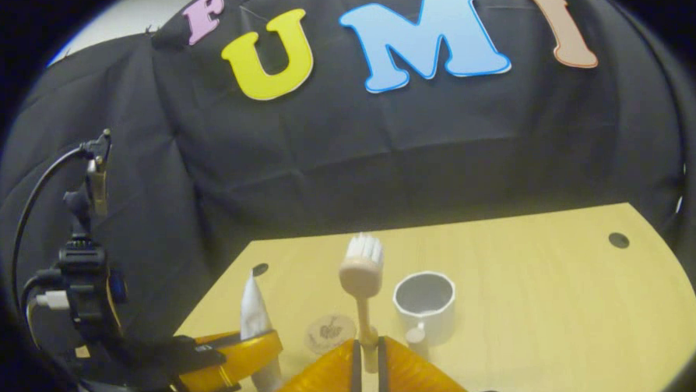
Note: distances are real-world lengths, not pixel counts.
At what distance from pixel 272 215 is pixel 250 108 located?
0.443m

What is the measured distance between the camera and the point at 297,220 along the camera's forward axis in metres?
0.874

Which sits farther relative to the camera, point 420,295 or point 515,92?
point 515,92

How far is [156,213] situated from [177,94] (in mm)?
580

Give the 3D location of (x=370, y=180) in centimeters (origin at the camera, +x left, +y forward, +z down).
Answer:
(-6.2, 70.9, -5.1)

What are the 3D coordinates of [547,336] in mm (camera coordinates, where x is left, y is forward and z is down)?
(-275, 208, 210)

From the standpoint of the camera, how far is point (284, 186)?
82.9 centimetres

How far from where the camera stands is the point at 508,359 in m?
0.207

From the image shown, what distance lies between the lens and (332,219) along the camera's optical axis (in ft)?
2.679

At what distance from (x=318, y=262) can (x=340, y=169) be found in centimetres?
31.4

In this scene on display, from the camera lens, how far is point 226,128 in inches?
31.84

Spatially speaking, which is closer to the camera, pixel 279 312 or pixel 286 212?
pixel 279 312

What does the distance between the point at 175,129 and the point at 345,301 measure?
103.0 centimetres

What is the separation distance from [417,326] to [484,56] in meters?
0.629

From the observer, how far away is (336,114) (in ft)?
2.173

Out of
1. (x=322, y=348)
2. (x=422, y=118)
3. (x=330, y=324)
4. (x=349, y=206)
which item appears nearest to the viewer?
(x=322, y=348)

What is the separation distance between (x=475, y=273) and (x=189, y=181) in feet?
3.530

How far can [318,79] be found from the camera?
63.5 cm

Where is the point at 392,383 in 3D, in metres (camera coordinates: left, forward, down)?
(-0.017, 0.077, 0.089)

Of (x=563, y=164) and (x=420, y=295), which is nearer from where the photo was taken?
(x=420, y=295)

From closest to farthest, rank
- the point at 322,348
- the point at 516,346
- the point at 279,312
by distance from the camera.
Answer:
1. the point at 516,346
2. the point at 322,348
3. the point at 279,312

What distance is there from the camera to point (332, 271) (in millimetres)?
514

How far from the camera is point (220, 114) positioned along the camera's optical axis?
2.598 feet
